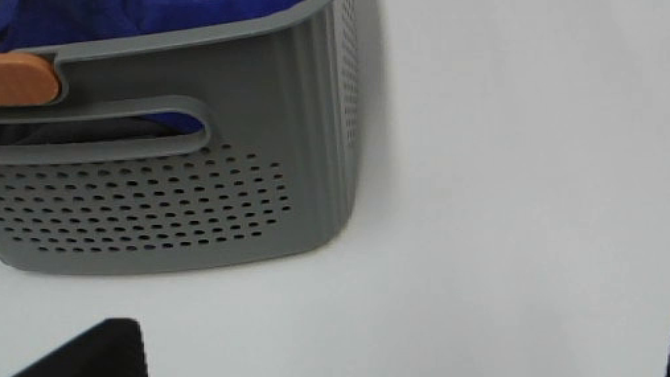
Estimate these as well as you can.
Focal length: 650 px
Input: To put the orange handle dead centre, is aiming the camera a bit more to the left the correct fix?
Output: Yes
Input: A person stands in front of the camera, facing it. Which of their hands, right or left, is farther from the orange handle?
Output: Left
